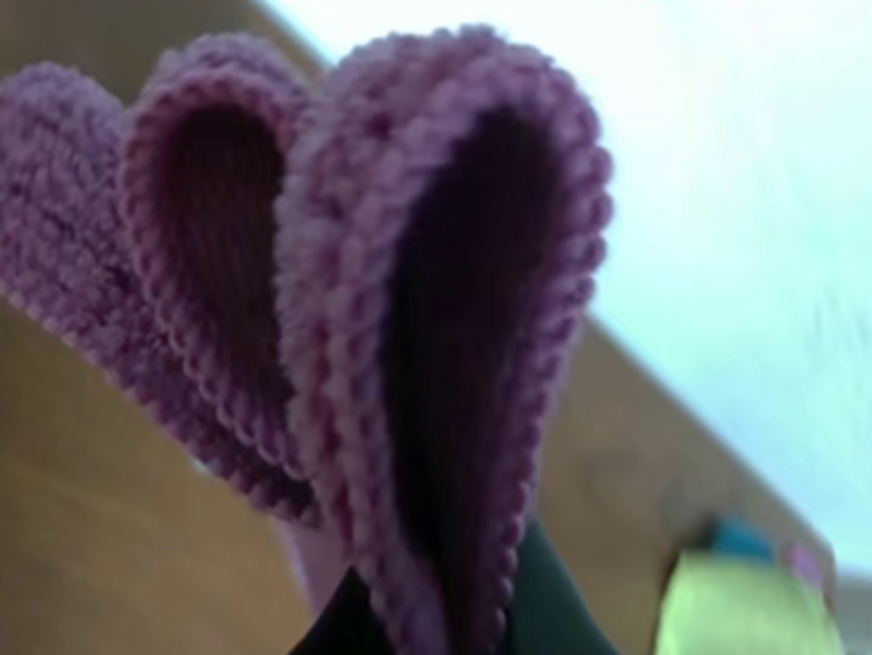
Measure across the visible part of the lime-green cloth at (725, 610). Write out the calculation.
True span: about 13.6 cm
Edge pixels: (662, 610), (826, 610)
Apparent span = 826 - 662 = 164 px
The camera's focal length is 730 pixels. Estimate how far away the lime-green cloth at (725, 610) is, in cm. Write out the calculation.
Distance from the camera = focal length * true span / apparent span = 730 * 13.6 / 164 = 60.5 cm
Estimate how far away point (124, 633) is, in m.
0.255
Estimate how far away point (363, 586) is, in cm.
6.5
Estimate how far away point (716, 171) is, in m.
0.418
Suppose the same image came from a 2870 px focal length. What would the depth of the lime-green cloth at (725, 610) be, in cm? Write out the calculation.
Distance from the camera = focal length * true span / apparent span = 2870 * 13.6 / 164 = 238.0 cm
